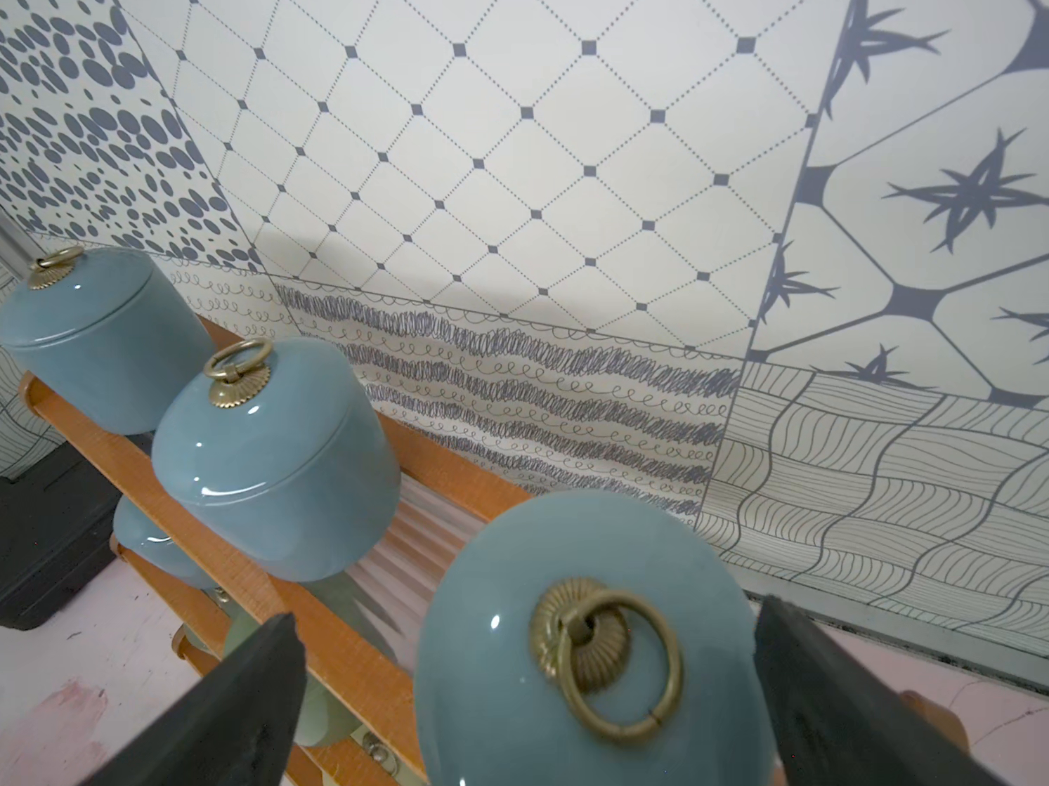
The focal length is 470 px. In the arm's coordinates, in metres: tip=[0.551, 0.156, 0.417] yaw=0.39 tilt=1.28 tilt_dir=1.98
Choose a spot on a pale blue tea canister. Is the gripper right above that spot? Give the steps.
Pale blue tea canister: at (272, 452)
Where the gripper would land: (530, 644)
Offset right in the image: about -0.091 m
Offset up in the image: about 0.065 m
Image right, in the arm's axes = (cos(yaw), sin(yaw)) = (cos(0.39), sin(0.39)) = (0.925, 0.380)
Image up, in the arm's axes = (-sin(yaw), cos(yaw)) = (-0.380, 0.925)
Move = offset right * image right + offset up * image up = -0.091 * (0.925, 0.380) + 0.065 * (-0.380, 0.925) = (-0.109, 0.026) m
New position = tip + move = (0.551, 0.156) + (-0.109, 0.026) = (0.442, 0.182) m
Distance to move = sqrt((-0.109)^2 + 0.026^2) = 0.112 m
Lined up (within 0.02 m)? 0.112 >= 0.02, so no
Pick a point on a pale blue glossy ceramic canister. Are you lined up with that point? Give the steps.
Pale blue glossy ceramic canister: at (94, 324)
Where the gripper would land: (530, 644)
Offset right in the image: about -0.218 m
Offset up in the image: about 0.147 m
Image right, in the arm's axes = (cos(yaw), sin(yaw)) = (cos(0.39), sin(0.39)) = (0.925, 0.380)
Image up, in the arm's axes = (-sin(yaw), cos(yaw)) = (-0.380, 0.925)
Move = offset right * image right + offset up * image up = -0.218 * (0.925, 0.380) + 0.147 * (-0.380, 0.925) = (-0.258, 0.053) m
New position = tip + move = (0.551, 0.156) + (-0.258, 0.053) = (0.293, 0.209) m
Distance to move = sqrt((-0.258)^2 + 0.053^2) = 0.263 m
Lined up (within 0.02 m)? 0.263 >= 0.02, so no
